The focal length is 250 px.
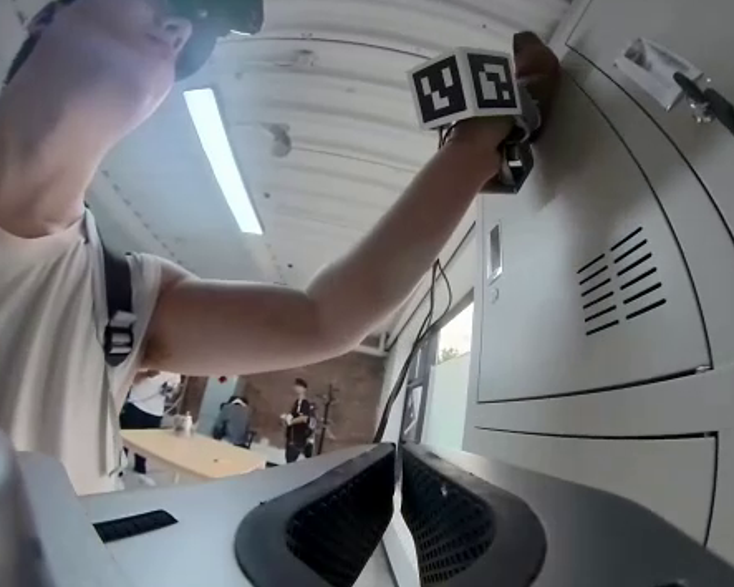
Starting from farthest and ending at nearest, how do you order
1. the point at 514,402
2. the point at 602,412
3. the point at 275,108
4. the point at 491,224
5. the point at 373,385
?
the point at 373,385, the point at 275,108, the point at 491,224, the point at 514,402, the point at 602,412

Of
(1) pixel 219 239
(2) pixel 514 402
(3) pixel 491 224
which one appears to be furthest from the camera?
(1) pixel 219 239

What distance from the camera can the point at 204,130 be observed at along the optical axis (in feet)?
3.856

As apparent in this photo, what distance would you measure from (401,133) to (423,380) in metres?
2.733

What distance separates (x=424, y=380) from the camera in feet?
9.936

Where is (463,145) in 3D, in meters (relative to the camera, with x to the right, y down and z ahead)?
(0.093, -0.151, 0.225)

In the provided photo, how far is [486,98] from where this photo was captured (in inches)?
6.96

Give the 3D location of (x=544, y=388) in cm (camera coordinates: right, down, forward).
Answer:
(14.9, 7.8, 17.1)

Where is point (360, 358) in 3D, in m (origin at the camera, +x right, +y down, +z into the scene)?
(-0.132, 1.201, 4.506)

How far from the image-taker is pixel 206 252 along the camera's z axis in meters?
3.228

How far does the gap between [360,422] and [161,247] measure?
4.343 meters

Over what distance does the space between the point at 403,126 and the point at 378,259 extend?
1.453 meters

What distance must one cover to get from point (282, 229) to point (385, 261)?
8.016ft

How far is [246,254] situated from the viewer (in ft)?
9.982

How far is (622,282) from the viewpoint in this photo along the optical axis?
0.394ft

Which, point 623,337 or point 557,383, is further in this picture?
point 557,383

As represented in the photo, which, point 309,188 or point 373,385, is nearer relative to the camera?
point 309,188

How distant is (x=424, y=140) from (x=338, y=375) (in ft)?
12.953

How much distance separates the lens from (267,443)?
4.055 m

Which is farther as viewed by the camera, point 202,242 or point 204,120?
point 202,242

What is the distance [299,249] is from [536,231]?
2664mm

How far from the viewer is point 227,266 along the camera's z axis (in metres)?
3.411

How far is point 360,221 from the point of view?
83.72 inches
